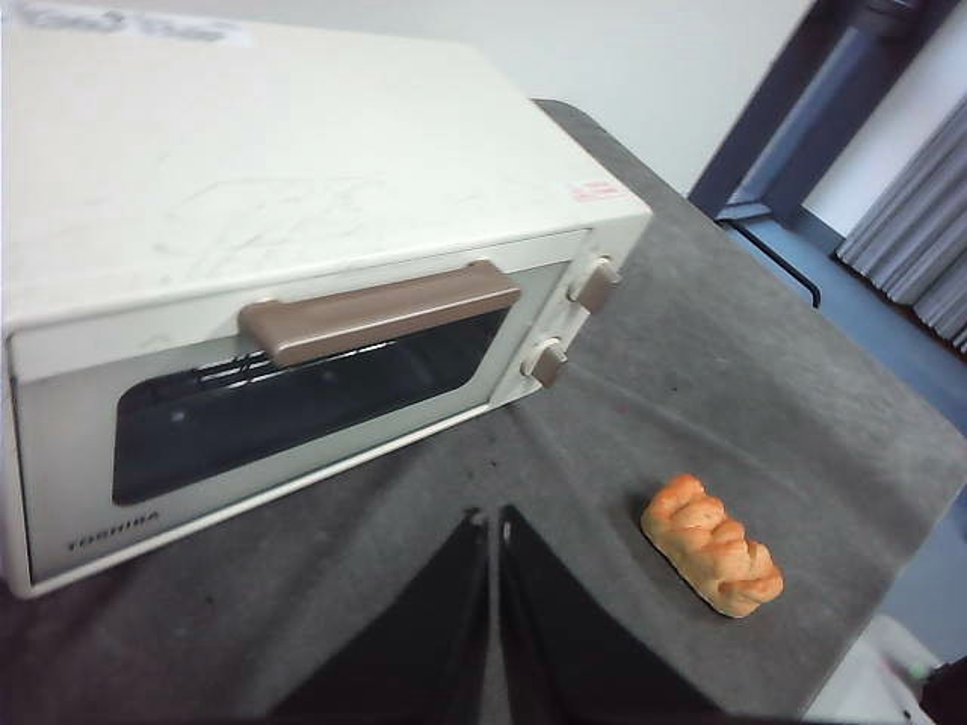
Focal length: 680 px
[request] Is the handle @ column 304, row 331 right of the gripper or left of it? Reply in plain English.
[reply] Horizontally, the handle is offset from the gripper to the left.
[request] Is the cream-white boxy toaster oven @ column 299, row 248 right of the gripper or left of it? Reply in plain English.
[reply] Horizontally, the cream-white boxy toaster oven is offset from the gripper to the left.
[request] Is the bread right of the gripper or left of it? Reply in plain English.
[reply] Horizontally, the bread is offset from the gripper to the right.
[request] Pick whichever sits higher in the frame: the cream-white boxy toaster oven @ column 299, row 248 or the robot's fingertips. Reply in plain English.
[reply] In the frame, the cream-white boxy toaster oven @ column 299, row 248 appears higher than the robot's fingertips.
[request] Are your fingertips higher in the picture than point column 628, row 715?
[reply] Yes.
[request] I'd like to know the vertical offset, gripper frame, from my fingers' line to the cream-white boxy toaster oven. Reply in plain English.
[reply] On the wrist cam picture, the cream-white boxy toaster oven is away from where the fingers aim, vertically, by 0.02 m up.
